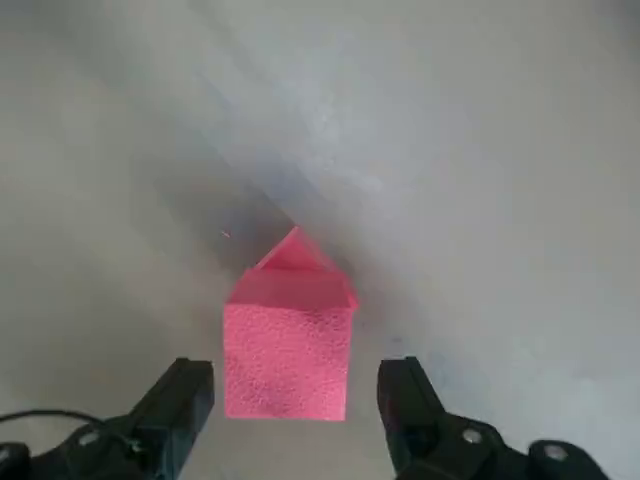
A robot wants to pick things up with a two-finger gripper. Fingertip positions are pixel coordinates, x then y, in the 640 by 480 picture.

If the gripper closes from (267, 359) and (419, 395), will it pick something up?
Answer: No

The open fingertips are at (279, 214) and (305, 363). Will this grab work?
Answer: No

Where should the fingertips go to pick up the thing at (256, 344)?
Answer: [[215, 317], [366, 324]]

